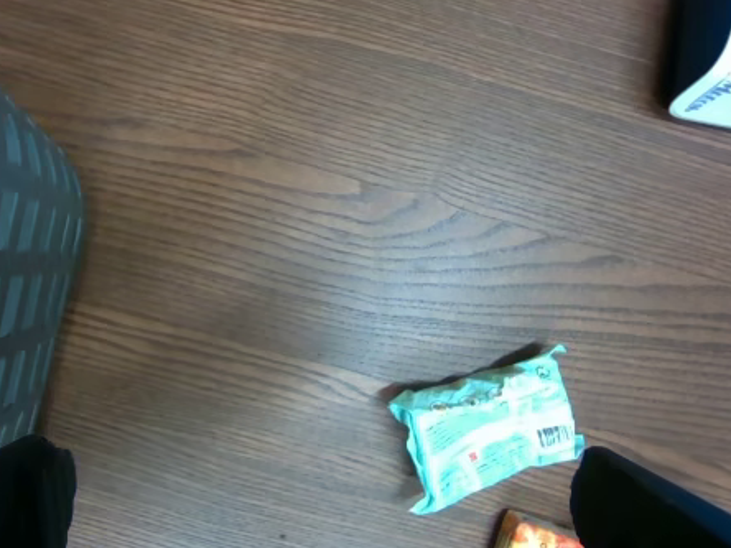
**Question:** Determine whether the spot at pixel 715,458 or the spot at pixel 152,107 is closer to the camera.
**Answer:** the spot at pixel 152,107

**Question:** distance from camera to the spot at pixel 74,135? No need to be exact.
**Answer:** 0.33 m

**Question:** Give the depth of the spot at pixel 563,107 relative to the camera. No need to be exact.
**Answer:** 0.38 m

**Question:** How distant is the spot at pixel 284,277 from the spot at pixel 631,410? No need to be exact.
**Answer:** 0.26 m

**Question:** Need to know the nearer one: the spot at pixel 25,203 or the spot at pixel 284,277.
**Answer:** the spot at pixel 25,203

